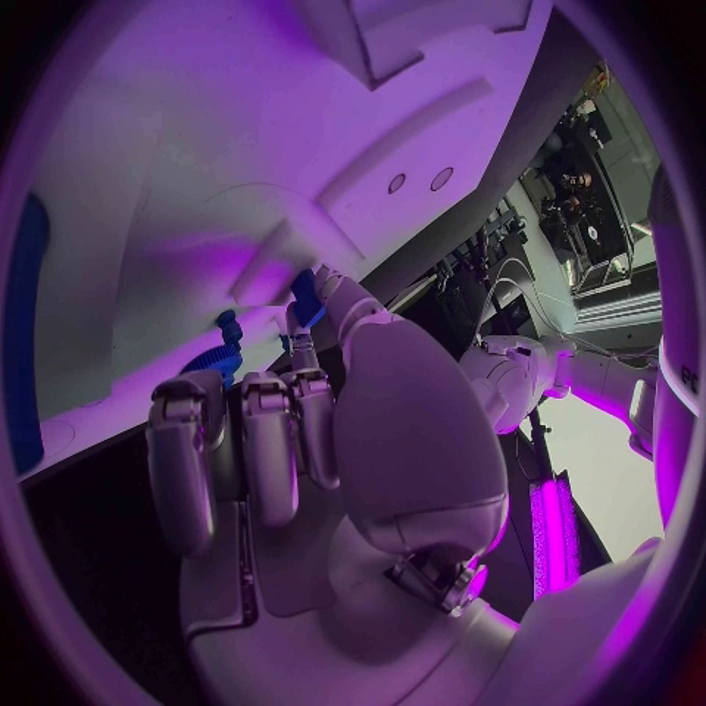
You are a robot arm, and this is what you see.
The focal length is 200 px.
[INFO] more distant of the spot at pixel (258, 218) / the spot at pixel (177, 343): The spot at pixel (177, 343)
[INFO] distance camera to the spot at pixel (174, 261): 0.060 metres
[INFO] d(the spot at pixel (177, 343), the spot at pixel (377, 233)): 0.157 metres
